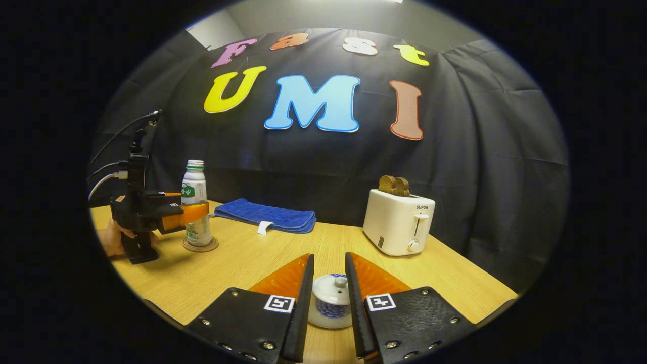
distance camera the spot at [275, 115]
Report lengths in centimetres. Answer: The depth is 54.4cm.
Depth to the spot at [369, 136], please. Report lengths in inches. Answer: It's about 21.6in away.
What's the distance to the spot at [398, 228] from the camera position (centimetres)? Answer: It's 31.9cm away.
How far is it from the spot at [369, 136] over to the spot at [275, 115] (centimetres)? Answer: Just about 37.2cm.
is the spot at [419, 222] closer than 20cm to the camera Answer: no
